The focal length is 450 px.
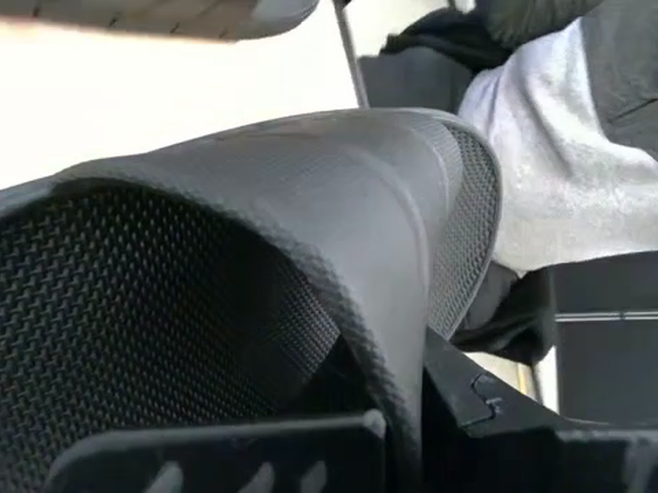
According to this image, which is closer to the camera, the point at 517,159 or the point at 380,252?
the point at 380,252

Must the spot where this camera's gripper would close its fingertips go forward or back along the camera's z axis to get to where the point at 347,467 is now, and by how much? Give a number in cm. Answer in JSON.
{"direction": "back", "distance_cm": 7.3}

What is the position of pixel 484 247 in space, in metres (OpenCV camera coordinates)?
(0.061, 0.000, 0.170)

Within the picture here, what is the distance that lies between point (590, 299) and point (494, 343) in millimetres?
1480

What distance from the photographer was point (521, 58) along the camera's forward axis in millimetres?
827

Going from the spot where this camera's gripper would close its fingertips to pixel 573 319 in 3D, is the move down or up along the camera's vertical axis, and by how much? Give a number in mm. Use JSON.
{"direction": "down", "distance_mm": 341}

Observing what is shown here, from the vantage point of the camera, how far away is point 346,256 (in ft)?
0.218

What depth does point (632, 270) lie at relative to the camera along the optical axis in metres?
2.015

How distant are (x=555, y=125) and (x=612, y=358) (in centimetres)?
163.4

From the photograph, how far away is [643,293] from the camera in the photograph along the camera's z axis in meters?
1.953

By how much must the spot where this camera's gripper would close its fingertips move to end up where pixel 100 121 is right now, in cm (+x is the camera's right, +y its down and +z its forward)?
(-18.0, -11.1, 22.0)

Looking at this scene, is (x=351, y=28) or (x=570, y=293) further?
(x=570, y=293)

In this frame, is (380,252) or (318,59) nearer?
(380,252)

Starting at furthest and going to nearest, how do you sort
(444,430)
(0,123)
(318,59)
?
(318,59) > (0,123) > (444,430)

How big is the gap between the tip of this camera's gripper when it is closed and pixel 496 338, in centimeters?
91.7

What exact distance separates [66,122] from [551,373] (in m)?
2.352

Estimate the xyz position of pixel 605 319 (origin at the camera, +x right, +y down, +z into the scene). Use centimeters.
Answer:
(130.9, 34.7, 202.5)

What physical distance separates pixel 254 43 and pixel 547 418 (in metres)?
0.434

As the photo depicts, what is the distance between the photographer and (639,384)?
1837 mm

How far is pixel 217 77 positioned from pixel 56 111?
13.2 centimetres

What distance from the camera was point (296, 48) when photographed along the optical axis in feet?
1.482

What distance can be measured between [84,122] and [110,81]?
3.9 cm

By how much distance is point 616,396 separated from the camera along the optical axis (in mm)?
1874

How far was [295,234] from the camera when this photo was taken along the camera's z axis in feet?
0.206

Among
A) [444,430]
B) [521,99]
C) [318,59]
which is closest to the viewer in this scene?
[444,430]

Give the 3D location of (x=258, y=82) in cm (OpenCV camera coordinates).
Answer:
(-6.5, -15.2, 41.7)

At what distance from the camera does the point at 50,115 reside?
31.0 centimetres
